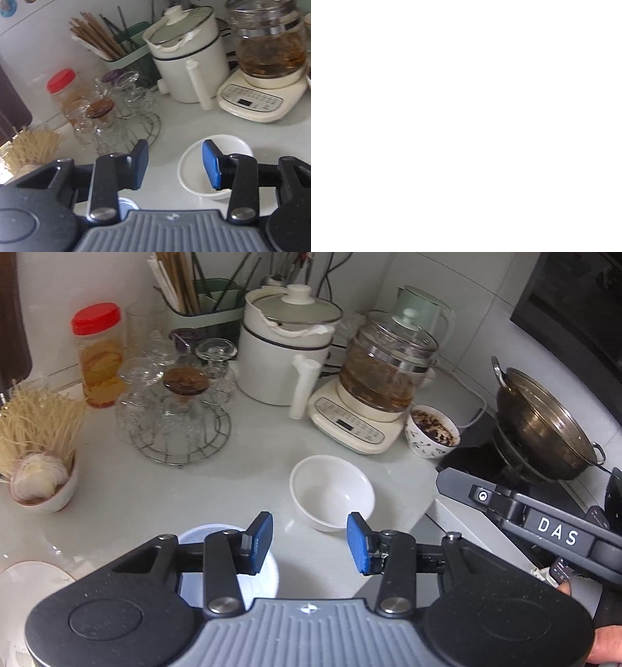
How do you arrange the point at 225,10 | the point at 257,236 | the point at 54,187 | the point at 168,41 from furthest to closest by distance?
the point at 225,10, the point at 168,41, the point at 54,187, the point at 257,236

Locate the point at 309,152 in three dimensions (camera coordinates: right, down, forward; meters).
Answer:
(0.254, 0.053, 0.338)

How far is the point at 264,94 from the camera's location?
43.3 centimetres

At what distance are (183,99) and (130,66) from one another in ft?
0.565

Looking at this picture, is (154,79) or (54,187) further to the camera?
(154,79)

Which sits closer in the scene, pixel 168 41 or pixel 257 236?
pixel 257 236

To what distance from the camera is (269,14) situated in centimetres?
33.8

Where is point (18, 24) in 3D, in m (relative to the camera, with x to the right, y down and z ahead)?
(-0.393, -0.266, 0.544)

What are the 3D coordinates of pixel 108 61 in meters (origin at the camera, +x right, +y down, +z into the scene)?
(-0.124, -0.166, 0.595)

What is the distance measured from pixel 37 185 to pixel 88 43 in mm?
534

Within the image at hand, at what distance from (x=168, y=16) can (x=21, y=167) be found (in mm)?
488

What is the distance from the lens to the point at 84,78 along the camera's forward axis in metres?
0.612

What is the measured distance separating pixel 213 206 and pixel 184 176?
0.222ft

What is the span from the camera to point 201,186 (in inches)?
15.32

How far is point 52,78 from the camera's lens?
0.627m

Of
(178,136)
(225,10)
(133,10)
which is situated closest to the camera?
(178,136)

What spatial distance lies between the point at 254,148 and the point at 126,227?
0.389 meters

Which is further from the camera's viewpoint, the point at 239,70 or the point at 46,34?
the point at 46,34

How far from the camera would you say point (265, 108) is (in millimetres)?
407

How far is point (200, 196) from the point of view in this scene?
380 mm

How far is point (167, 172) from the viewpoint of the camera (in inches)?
17.57

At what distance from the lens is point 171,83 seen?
552 mm

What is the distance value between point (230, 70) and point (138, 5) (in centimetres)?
33.6
